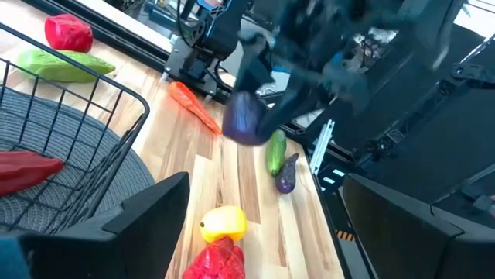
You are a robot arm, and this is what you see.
From the camera's view, to reach the purple eggplant at <286, 177>, which way must the long red pepper at <26, 167> travel horizontally? -> right
Which is the farther of the yellow lemon at <224, 222> and the cucumber at <42, 63> from the gripper's fingertips? -> the cucumber
is the long red pepper at <26, 167> farther from the camera than the purple eggplant at <286, 177> or closer? one word please -> closer
The cucumber at <42, 63> stays where it is. Does the purple eggplant at <286, 177> need to move up or down in the image to get there? -> up
To put the long red pepper at <26, 167> at the yellow lemon at <224, 222>, which way in the frame must it move? Answer with up or down. -> down
